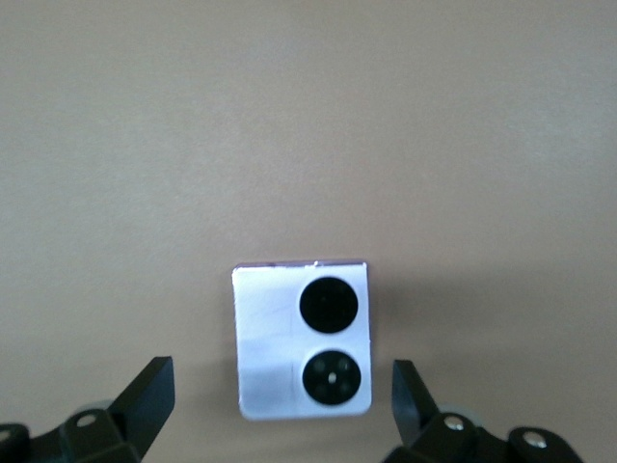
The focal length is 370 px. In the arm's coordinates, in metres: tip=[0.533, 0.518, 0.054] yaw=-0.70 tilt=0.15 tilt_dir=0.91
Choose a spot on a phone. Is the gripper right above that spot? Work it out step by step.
Phone: at (302, 339)
Spot straight below the gripper: (291, 343)
Offset right in the picture ~ 0.006 m
Offset up in the picture ~ 0.002 m
Picture right, in the arm's axes = (cos(yaw), sin(yaw)) = (cos(-0.70), sin(-0.70)) = (0.765, -0.644)
Picture up, in the arm's axes = (-sin(yaw), cos(yaw)) = (0.644, 0.765)
Move = offset right * picture right + offset up * picture up = 0.006 * (0.765, -0.644) + 0.002 * (0.644, 0.765) = (0.006, -0.002) m
Target = tip + move = (0.533, 0.518) + (0.006, -0.002) = (0.539, 0.516) m
Distance to move = sqrt(0.006**2 + (-0.002)**2) = 0.006 m
Lined up (within 0.02 m)? 0.006 < 0.02, so yes
